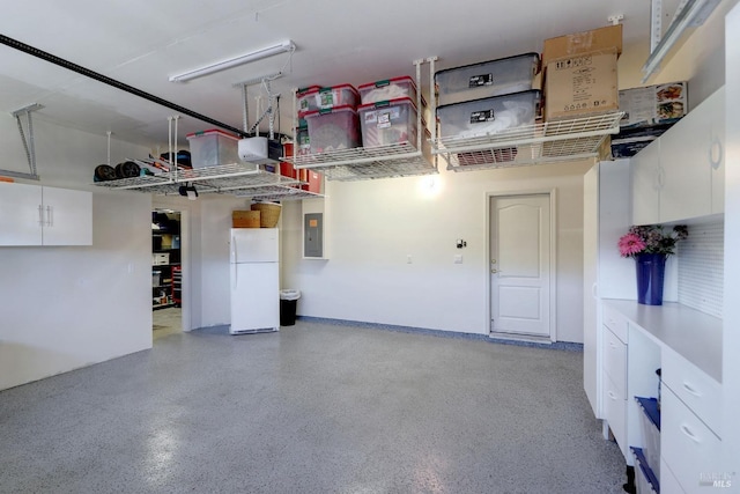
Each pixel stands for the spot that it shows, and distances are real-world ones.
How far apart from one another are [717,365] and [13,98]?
513 cm

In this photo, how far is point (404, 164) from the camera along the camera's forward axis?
2.81 metres

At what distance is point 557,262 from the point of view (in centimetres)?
436

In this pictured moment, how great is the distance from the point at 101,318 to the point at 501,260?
522 cm

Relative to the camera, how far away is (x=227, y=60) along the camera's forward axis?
7.80 ft

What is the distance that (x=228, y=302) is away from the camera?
585 centimetres

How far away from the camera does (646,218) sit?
2.04 m

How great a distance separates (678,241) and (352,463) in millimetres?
2617

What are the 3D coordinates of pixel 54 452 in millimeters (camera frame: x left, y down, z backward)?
(2164, 1414, -2291)

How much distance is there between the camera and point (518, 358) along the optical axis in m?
4.01

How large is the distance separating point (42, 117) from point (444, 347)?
17.2 feet

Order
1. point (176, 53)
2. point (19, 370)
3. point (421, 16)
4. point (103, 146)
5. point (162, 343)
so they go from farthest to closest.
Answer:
point (162, 343) > point (103, 146) > point (19, 370) > point (176, 53) > point (421, 16)

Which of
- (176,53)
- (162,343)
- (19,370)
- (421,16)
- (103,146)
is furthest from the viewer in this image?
(162,343)

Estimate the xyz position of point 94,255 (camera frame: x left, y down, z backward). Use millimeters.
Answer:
(3292, 97, -3982)

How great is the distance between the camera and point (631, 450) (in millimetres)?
1889

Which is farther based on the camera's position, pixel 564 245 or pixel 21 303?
pixel 564 245

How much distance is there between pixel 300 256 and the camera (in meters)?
6.10

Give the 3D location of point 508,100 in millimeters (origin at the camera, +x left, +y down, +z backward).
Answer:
(-854, -908, -2062)

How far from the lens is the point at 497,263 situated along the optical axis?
15.6ft

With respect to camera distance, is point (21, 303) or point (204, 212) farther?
point (204, 212)

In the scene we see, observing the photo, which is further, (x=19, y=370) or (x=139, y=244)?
(x=139, y=244)

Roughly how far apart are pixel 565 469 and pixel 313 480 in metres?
1.54

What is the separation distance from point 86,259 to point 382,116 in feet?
12.8
